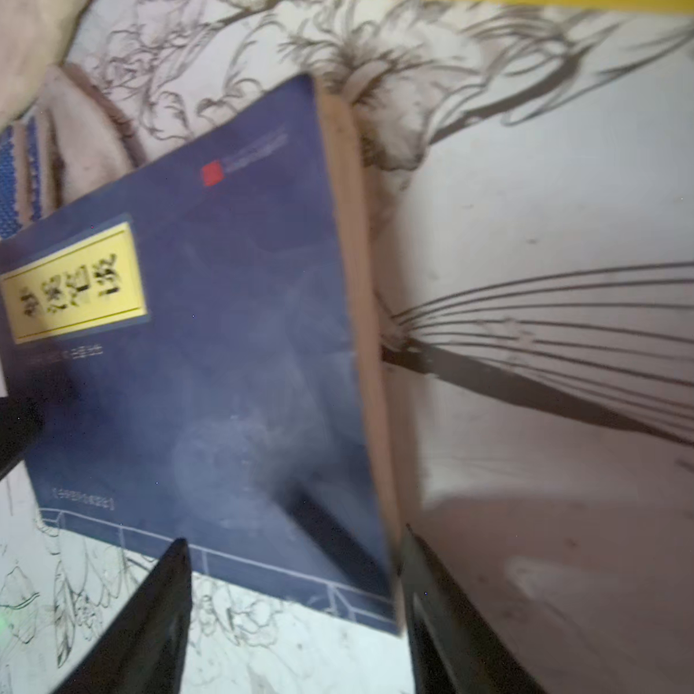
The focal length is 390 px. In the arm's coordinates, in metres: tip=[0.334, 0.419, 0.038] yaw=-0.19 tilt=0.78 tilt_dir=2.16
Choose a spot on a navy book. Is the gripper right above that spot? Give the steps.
Navy book: at (205, 361)
Where the gripper would land: (319, 539)
Gap right in the picture ≈ -0.037 m
Gap up in the picture ≈ 0.046 m
Picture right, in the arm's axes = (cos(yaw), sin(yaw)) = (cos(-0.19), sin(-0.19)) = (0.982, -0.189)
Picture up, in the arm's axes = (-sin(yaw), cos(yaw)) = (0.189, 0.982)
Move = gap right × picture right + gap up × picture up = -0.037 × (0.982, -0.189) + 0.046 × (0.189, 0.982) = (-0.028, 0.052) m
Target = tip + move = (0.334, 0.419) + (-0.028, 0.052) = (0.306, 0.471) m
Distance to move = √((-0.028)² + 0.052²) = 0.059 m
Lined up (within 0.02 m)? 0.059 ≥ 0.02, so no
